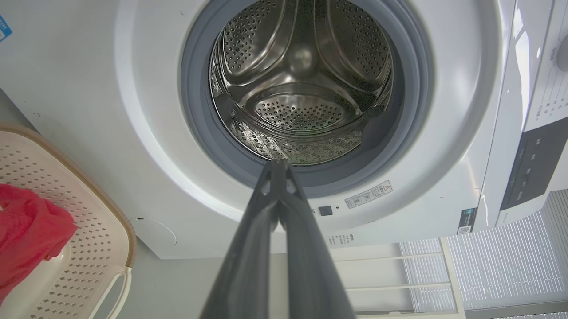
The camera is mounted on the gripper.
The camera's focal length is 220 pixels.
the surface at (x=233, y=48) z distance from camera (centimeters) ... 64.8
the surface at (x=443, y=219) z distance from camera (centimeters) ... 37.3
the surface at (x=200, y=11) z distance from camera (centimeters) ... 26.3
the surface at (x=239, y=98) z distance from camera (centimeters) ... 72.6
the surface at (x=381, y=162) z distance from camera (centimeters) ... 34.4
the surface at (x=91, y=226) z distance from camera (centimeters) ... 38.2
